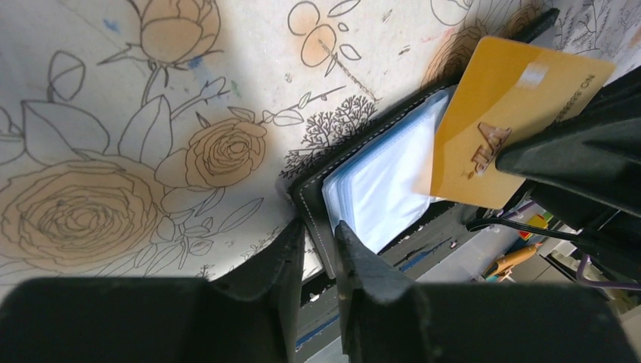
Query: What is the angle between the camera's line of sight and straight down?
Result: 55°
